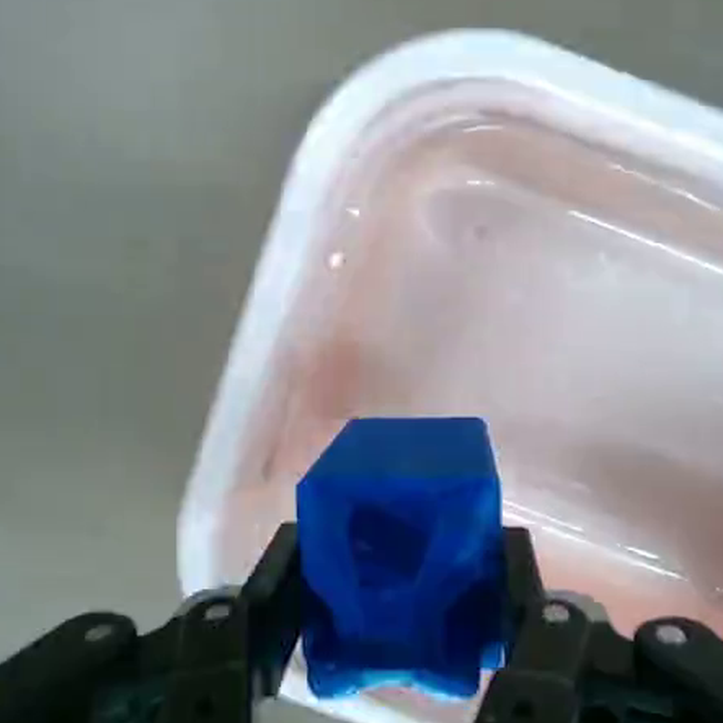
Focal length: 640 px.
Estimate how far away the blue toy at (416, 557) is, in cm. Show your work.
True span ≈ 4.2 cm
Edge pixels: (301, 563), (503, 554)
Span in pixels = √((503 − 301)² + (563 − 554)²) = 202 px
Distance from the camera = focal length × true span / span in pixels = 640 × 4.2 / 202 = 13.3 cm
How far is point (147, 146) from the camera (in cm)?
32.7
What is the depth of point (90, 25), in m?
0.317
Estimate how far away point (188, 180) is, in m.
0.330
